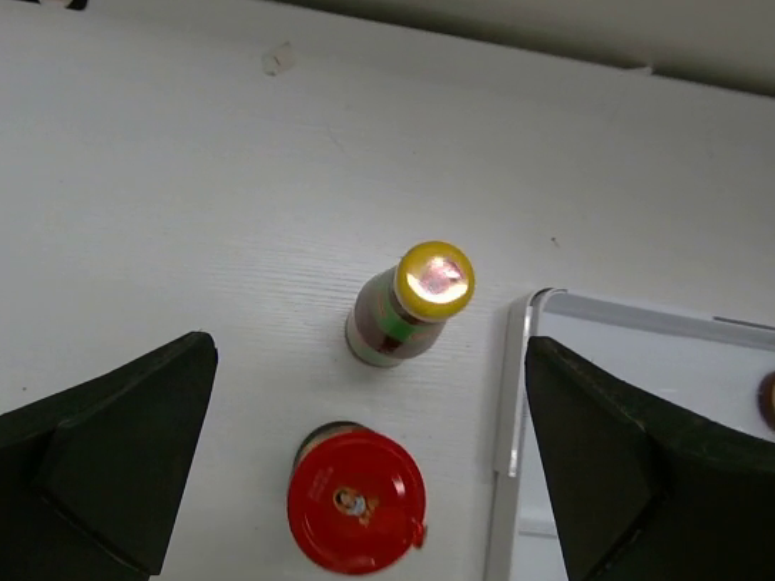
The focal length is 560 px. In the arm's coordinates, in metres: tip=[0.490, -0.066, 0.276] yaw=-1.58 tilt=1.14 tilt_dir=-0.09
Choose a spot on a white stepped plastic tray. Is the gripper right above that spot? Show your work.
White stepped plastic tray: at (705, 363)
Where the gripper would land: (318, 398)
Error right in the image ≈ 0.304 m
Error up in the image ≈ 0.028 m
Image right, in the arm's axes = (cos(yaw), sin(yaw)) = (cos(-1.58), sin(-1.58)) = (-0.009, -1.000)
Image up, in the arm's axes = (-sin(yaw), cos(yaw)) = (1.000, -0.009)
Move = error right × image right + error up × image up = 0.304 × (-0.009, -1.000) + 0.028 × (1.000, -0.009) = (0.025, -0.304) m
Goal = tip + move = (0.490, -0.066) + (0.025, -0.304) = (0.515, -0.370) m
Length of the move = √(0.025² + (-0.304)²) = 0.305 m
Lined up (within 0.02 m)? 0.305 ≥ 0.02, so no
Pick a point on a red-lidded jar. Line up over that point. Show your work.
Red-lidded jar: at (358, 491)
Where the gripper would land: (318, 398)
Error right in the image ≈ 0.013 m
Error up in the image ≈ -0.051 m
Image right, in the arm's axes = (cos(yaw), sin(yaw)) = (cos(-1.58), sin(-1.58)) = (-0.009, -1.000)
Image up, in the arm's axes = (-sin(yaw), cos(yaw)) = (1.000, -0.009)
Move = error right × image right + error up × image up = 0.013 × (-0.009, -1.000) + (-0.051) × (1.000, -0.009) = (-0.051, -0.013) m
Goal = tip + move = (0.490, -0.066) + (-0.051, -0.013) = (0.439, -0.079) m
Length of the move = √((-0.051)² + (-0.013)²) = 0.053 m
Already lined up (within 0.02 m)? 0.053 ≥ 0.02, so no
